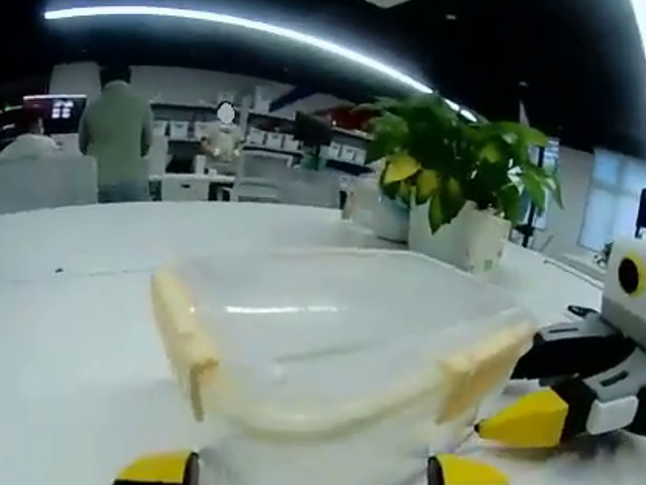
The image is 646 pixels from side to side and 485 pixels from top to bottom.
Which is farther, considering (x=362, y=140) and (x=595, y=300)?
(x=362, y=140)

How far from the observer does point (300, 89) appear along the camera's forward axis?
6071mm

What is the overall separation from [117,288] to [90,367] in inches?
5.16

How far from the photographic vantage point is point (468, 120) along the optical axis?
50.3 centimetres

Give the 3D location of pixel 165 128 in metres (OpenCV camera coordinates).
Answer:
(-2.531, -1.989, 4.743)

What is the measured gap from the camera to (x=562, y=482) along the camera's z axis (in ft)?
0.347

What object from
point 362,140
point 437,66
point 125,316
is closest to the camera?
point 125,316

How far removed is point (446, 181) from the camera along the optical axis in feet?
1.598

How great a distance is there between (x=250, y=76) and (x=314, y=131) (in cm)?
229.6

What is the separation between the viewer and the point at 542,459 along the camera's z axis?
126 mm

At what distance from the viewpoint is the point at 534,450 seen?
13.5 cm

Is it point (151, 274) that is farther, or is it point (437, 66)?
point (437, 66)

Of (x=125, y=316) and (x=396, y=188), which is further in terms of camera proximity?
(x=396, y=188)

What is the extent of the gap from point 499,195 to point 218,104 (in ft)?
18.864

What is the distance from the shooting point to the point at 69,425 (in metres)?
0.103

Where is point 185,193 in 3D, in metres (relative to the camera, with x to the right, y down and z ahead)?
(-1.206, -0.472, 2.724)

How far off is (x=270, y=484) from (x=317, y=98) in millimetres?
6888

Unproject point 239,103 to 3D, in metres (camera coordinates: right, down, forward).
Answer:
(-1.472, -2.605, 5.515)

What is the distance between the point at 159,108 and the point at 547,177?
5633 mm

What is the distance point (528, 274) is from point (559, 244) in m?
5.134

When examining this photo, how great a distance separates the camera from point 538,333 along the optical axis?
0.199 m

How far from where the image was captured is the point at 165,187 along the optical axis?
2603mm

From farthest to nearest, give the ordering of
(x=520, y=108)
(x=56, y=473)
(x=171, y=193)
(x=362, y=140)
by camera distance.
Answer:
(x=362, y=140), (x=171, y=193), (x=520, y=108), (x=56, y=473)
